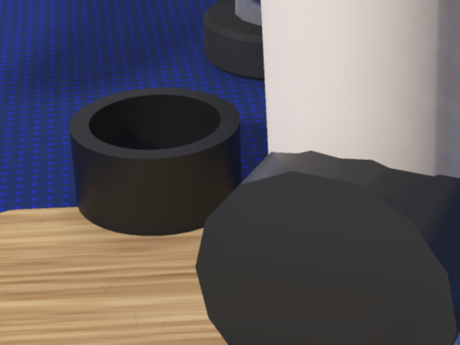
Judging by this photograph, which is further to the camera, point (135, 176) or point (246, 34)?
point (246, 34)

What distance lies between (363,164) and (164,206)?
0.303 meters

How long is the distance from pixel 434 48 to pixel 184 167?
1.007ft

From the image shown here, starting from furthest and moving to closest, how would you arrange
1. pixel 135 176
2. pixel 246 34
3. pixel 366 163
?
pixel 246 34, pixel 135 176, pixel 366 163

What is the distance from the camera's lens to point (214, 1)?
978 mm

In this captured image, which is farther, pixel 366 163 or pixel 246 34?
pixel 246 34

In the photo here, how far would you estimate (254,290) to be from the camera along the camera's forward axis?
336 millimetres

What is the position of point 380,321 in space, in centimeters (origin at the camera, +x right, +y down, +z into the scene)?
(4.4, 4.3, 32.1)

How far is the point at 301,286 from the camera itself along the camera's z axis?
0.328m

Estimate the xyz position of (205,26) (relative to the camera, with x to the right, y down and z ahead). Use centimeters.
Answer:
(-1.8, -11.0, 83.6)

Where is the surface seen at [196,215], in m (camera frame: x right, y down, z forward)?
(-0.019, 0.024, 0.617)

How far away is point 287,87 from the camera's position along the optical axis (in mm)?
321

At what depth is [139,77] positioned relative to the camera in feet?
2.708

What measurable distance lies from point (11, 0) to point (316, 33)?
733mm

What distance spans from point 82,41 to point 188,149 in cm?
32.4

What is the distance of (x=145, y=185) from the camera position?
60.1 centimetres

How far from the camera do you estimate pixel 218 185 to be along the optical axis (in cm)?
61.9

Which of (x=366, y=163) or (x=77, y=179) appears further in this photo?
(x=77, y=179)

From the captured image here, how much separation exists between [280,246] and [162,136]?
0.366 meters

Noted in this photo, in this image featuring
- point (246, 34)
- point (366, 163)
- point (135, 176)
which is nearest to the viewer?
point (366, 163)

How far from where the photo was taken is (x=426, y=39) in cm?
30.4

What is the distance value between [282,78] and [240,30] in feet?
1.620

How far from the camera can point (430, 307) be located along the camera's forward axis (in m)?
0.312
